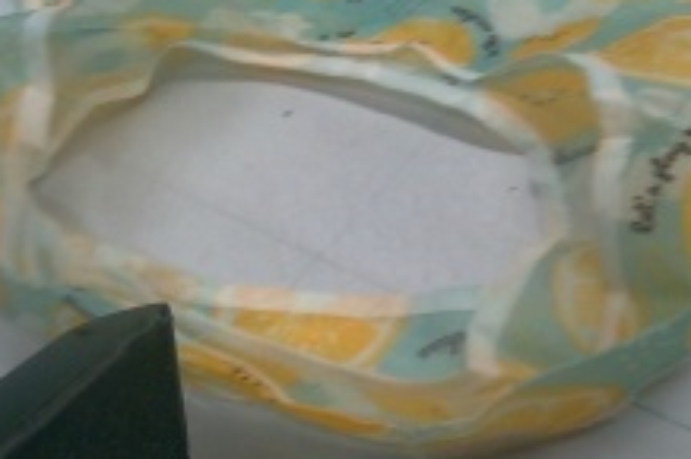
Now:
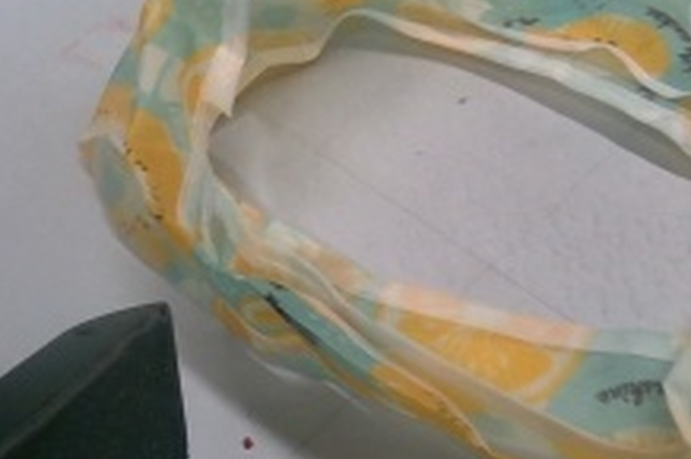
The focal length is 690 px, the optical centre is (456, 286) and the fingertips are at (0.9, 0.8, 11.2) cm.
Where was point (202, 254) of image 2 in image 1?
[27, 285]
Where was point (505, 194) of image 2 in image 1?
[330, 191]
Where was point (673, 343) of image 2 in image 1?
[480, 293]
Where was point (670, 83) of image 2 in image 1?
[473, 69]
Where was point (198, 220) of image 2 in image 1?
[19, 253]
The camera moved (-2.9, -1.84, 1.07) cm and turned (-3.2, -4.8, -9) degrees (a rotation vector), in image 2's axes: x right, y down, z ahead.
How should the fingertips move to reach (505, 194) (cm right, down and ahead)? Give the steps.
Same point in image 1: (330, 191)
Lens distortion: small
With the camera's turn undone = (330, 191) rotated by (3.2, 4.8, 9) degrees = (407, 139)
Parallax in x = 407 − 505 = -98 px
Pixels from centre = 407 − 456 = -49 px
Depth = (focal length × move right − pixels from centre × move ahead) / parallax = (690 × (-2.9) − (-49) × 1.07) / (-98) = (-2001 − (-52.43)) / (-98) = -1948.57 / (-98) = 19.9 cm
Right of the camera = (x − centre x) × depth / focal length = (505 − 456) × 19.9 / 690 = 1.4 cm
Down from the camera = (y − centre y) × depth / focal length = (194 − 286) × 19.9 / 690 = -2.7 cm
From the fingertips = (right, down, depth) − fingertips = (1.4, -2.7, 19.9) − (0.9, 0.8, 11.2) = (0.5, -3.5, 8.7) cm
If I closed now, would that point be between the fingertips? no
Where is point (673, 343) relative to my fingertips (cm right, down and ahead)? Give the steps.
Same point in image 1: (480, 293)
Lens distortion: small
With the camera's turn undone = (480, 293) rotated by (3.2, 4.8, 9) degrees = (540, 263)
Parallax in x = 540 − 673 = -133 px
Pixels from centre = 540 − 456 = 84 px
Depth = (focal length × move right − pixels from centre × move ahead) / parallax = (690 × (-2.9) − 84 × 1.07) / (-133) = (-2001 − 89.88) / (-133) = -2090.88 / (-133) = 15.7 cm
Right of the camera = (x − centre x) × depth / focal length = (673 − 456) × 15.7 / 690 = 4.9 cm
Down from the camera = (y − centre y) × depth / focal length = (343 − 286) × 15.7 / 690 = 1.3 cm
From the fingertips = (right, down, depth) − fingertips = (4.9, 1.3, 15.7) − (0.9, 0.8, 11.2) = (4.0, 0.5, 4.5) cm
If I closed now, would that point be between the fingertips? no
